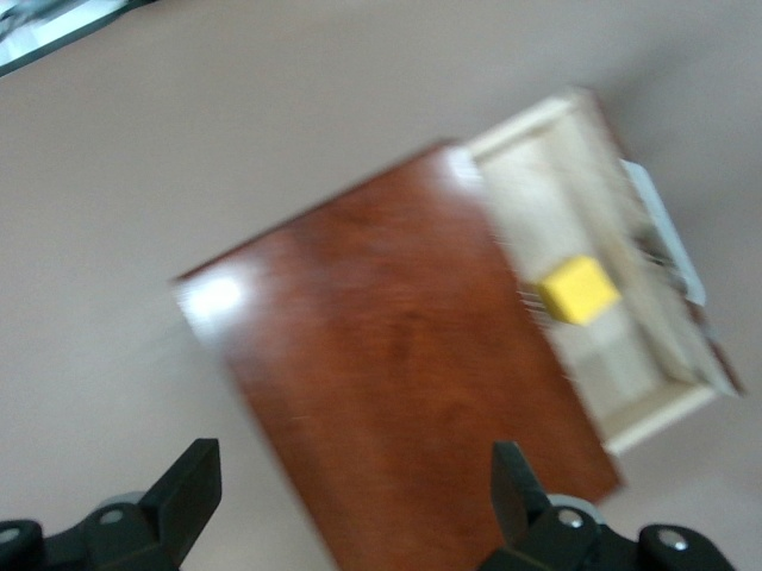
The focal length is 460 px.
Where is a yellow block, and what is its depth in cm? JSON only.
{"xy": [578, 290], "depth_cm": 44.5}
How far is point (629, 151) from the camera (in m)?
0.604
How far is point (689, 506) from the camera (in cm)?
63.0
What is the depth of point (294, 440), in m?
0.389
